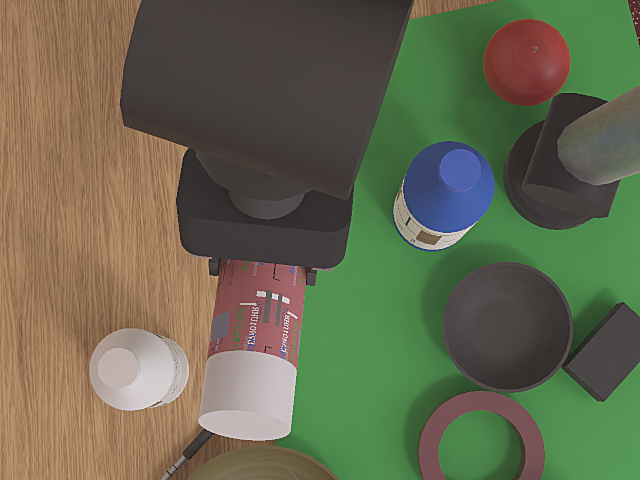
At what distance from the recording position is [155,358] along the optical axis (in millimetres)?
897

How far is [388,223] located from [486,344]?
0.460 ft

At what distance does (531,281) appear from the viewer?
102.9 centimetres

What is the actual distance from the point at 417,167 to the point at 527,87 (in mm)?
175

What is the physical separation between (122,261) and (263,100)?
54.2 centimetres

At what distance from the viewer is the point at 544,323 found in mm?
1035

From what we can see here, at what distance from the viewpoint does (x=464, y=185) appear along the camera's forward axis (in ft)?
2.740

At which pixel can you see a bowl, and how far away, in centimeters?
(507, 327), 103.9 centimeters

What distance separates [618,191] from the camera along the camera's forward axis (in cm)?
105.8

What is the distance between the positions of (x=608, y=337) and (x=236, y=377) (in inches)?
16.45

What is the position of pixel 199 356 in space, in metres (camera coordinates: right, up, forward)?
(-0.108, -0.105, 1.041)

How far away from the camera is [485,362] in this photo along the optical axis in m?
1.032

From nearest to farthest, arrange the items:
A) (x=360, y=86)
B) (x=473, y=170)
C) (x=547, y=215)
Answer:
(x=360, y=86), (x=473, y=170), (x=547, y=215)

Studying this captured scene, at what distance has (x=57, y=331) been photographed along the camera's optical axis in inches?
41.09

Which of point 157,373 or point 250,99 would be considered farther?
point 157,373

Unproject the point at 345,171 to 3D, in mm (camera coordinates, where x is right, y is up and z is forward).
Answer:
(12, 33, 552)

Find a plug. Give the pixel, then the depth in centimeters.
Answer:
(188, 452), 102.1 centimeters

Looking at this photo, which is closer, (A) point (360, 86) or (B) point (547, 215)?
(A) point (360, 86)

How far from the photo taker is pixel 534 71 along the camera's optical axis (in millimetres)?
1001
